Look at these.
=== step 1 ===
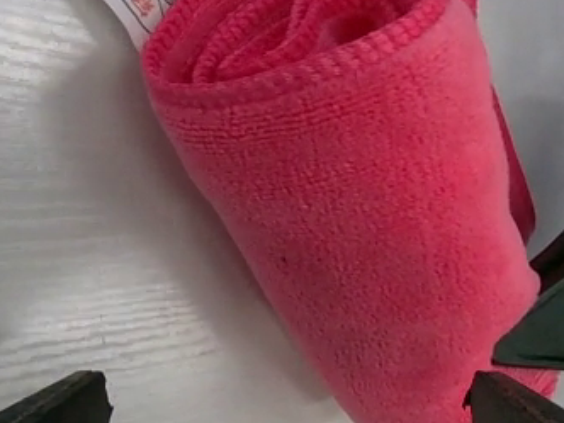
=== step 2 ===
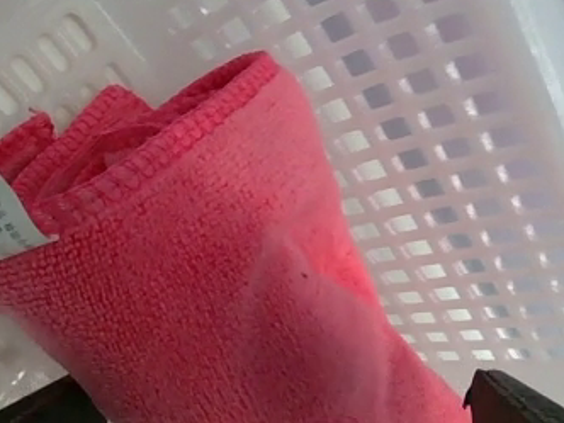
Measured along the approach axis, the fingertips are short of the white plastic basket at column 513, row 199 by 5.9 centimeters.
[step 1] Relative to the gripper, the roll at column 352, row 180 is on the right.
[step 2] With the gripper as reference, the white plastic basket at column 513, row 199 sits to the right.
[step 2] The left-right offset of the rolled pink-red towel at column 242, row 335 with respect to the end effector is 0.8 centimeters to the left.
